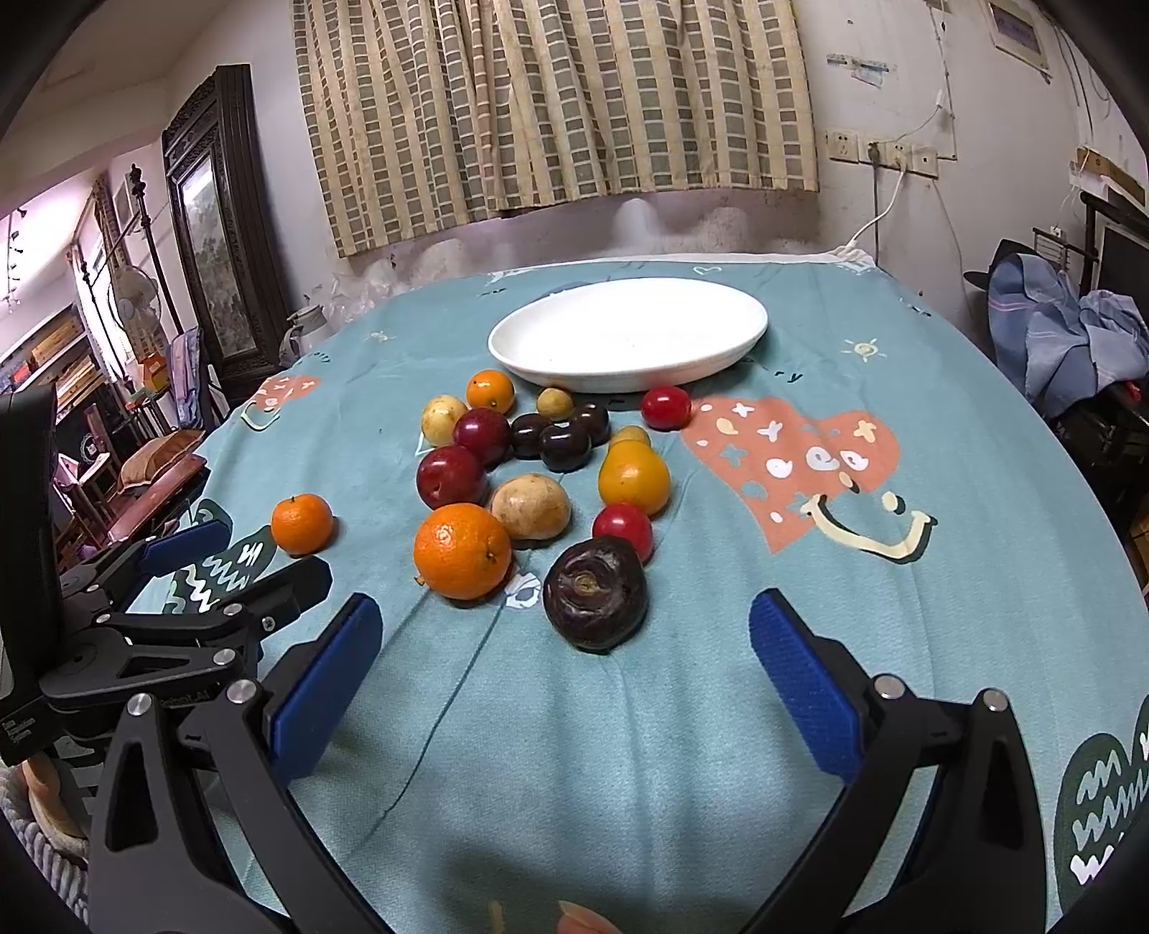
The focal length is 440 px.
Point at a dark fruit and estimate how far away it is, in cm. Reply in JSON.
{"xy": [596, 585], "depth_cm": 17.5}
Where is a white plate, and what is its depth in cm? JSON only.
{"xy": [628, 335], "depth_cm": 41.9}
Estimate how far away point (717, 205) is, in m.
0.968
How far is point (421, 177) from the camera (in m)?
1.069
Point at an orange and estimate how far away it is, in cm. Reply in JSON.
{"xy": [460, 543], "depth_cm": 19.0}
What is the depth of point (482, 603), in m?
0.201
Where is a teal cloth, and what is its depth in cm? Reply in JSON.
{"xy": [648, 783], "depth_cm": 11.9}
